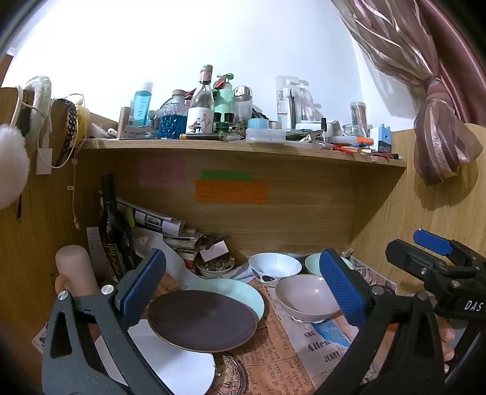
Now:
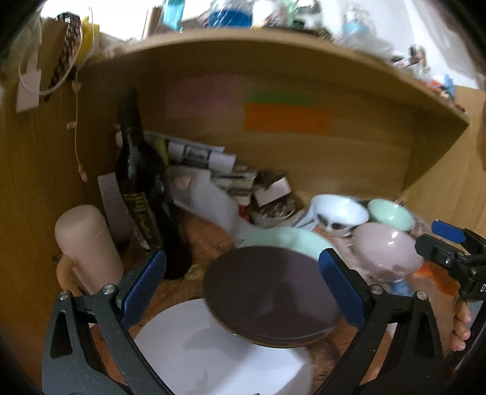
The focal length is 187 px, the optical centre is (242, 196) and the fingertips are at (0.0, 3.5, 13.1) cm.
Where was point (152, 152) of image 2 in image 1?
[122, 218]
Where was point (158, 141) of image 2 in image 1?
[128, 209]
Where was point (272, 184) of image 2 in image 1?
[213, 245]
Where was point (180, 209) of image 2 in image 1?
[140, 258]
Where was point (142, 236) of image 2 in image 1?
[114, 272]
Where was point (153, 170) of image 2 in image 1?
[123, 230]
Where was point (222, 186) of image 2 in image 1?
[171, 245]
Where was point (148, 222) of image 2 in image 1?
[118, 263]
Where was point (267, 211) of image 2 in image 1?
[211, 265]
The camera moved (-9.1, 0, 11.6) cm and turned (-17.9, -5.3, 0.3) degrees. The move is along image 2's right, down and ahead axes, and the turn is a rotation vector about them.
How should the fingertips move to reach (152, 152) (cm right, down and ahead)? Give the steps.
Match in image 1: (122, 218)
Lens distortion: too large to triangulate
Depth by eye ≈ 21.5 cm
Right of the camera ≈ -11.5 cm
Down from the camera ≈ -5.5 cm
From the fingertips = (right, down, depth) - fingertips = (-11.5, -5.5, 21.5) - (0.0, 3.5, 13.1) = (-11.5, -9.0, 8.4) cm
Between the fingers? no
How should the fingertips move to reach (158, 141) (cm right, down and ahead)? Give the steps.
Match in image 1: (128, 209)
Lens distortion: too large to triangulate
Depth by eye ≈ 26.3 cm
Right of the camera ≈ -13.1 cm
Down from the camera ≈ -8.5 cm
From the fingertips = (right, down, depth) - fingertips = (-13.1, -8.5, 26.3) - (0.0, 3.5, 13.1) = (-13.1, -12.0, 13.2) cm
Between the fingers? no
